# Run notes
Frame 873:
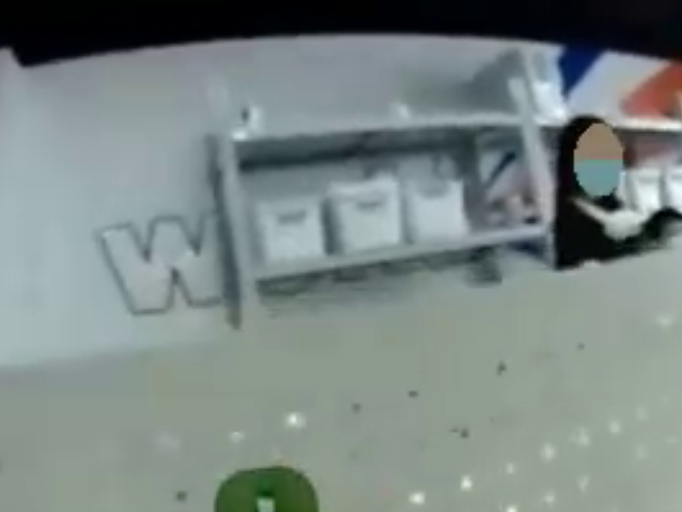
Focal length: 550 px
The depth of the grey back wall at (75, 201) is 2.5m.
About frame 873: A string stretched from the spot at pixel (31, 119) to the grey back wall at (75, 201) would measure 0.5m.
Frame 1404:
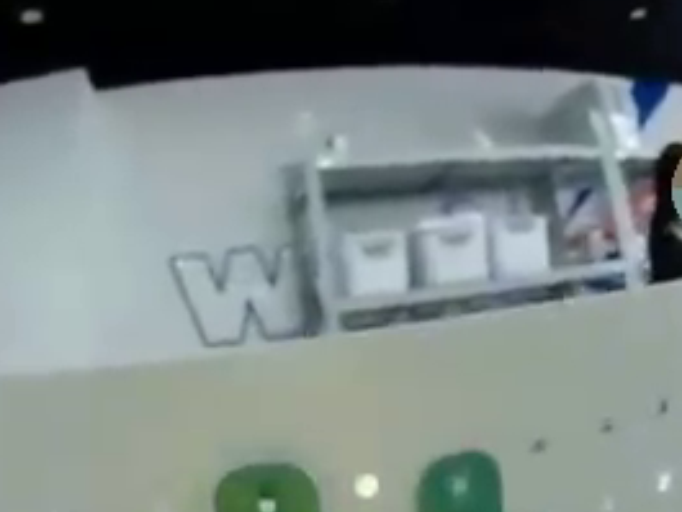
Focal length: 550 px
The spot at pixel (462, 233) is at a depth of 2.1m.
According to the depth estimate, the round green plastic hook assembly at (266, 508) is 0.1m from the camera.
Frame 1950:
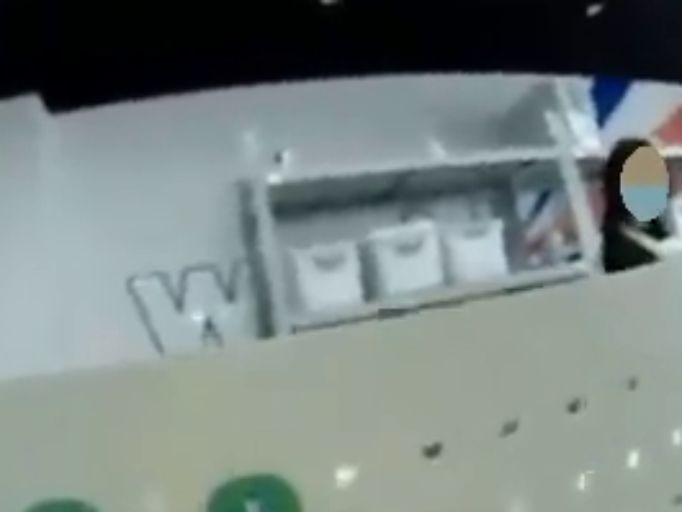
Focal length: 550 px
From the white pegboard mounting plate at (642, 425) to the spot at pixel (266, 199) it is 2.0m.
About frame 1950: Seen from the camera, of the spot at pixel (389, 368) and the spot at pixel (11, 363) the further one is the spot at pixel (11, 363).
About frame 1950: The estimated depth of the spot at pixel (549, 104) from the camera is 2.6m.
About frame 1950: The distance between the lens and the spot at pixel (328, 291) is 2.1m.
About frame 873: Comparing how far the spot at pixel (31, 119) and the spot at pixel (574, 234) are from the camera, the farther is the spot at pixel (31, 119).
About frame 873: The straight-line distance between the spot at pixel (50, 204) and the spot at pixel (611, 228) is 2.4m.
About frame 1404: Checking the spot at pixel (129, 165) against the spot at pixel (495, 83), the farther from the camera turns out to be the spot at pixel (495, 83).
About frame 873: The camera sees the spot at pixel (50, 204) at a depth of 2.4m.
